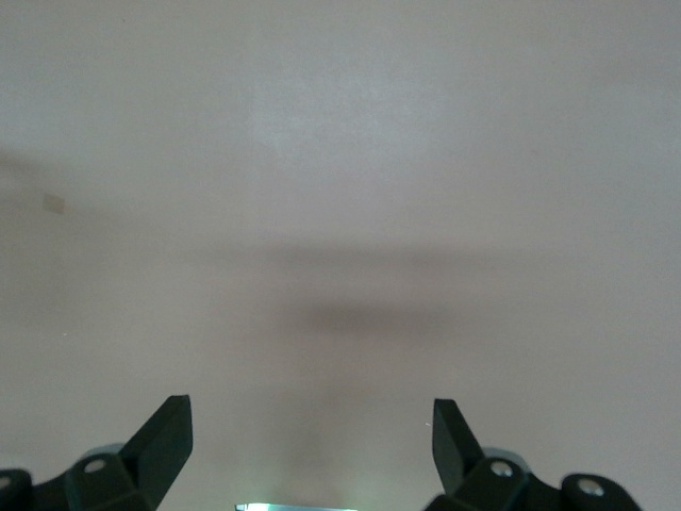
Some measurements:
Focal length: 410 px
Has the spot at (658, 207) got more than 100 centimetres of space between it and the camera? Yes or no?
No

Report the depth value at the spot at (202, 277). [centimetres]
58.4

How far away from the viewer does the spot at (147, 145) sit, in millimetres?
549

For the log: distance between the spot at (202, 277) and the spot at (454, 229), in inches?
14.1

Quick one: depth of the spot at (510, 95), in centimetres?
52.1

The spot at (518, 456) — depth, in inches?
24.6

